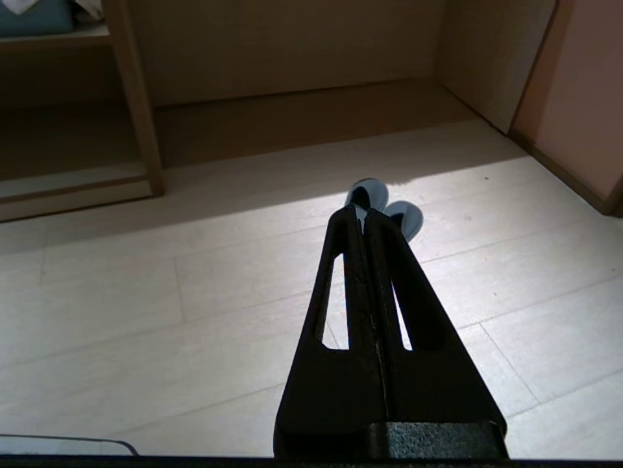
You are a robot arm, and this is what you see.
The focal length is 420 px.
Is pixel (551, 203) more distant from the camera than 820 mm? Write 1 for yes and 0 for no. 1
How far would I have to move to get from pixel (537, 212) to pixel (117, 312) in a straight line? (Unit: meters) approximately 1.121 m
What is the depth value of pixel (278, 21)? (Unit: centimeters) approximately 149.3 cm
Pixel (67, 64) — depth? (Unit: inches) approximately 52.3 in
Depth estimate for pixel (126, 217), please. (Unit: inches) approximately 44.3 in
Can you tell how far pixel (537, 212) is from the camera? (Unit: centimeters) approximately 117.9 cm
